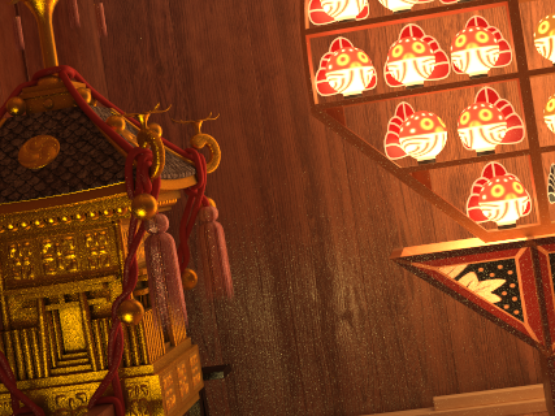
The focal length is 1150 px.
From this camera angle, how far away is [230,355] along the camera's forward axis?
4054 millimetres

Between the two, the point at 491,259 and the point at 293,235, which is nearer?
the point at 491,259

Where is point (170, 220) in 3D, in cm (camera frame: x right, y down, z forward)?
(-38, 4, 406)

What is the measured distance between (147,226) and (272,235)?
1782 millimetres

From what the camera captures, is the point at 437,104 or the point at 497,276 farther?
the point at 437,104

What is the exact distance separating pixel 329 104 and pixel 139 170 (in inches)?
46.8

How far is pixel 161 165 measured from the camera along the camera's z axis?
2.23 meters

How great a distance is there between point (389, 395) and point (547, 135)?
3.41ft

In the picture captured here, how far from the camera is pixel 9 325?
2.44 meters

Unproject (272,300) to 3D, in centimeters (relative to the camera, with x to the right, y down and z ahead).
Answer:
(-2, 32, 403)

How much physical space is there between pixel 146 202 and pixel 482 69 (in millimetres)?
1421

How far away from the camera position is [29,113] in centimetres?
250

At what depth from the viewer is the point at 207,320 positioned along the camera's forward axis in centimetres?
406

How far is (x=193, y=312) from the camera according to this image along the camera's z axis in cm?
407

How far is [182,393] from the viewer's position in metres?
2.50

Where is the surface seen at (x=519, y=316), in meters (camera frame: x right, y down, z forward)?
(0.66, 0.30, 3.17)

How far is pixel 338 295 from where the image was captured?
3.99m

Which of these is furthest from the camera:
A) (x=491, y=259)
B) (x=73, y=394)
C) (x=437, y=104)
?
(x=437, y=104)

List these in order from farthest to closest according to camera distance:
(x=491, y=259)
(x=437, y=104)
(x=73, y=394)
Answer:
(x=437, y=104), (x=491, y=259), (x=73, y=394)

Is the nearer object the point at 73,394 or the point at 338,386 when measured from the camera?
the point at 73,394

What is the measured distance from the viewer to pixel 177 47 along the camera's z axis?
4031 millimetres

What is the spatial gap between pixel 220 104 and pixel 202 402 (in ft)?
4.80

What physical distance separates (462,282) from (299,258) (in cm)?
93
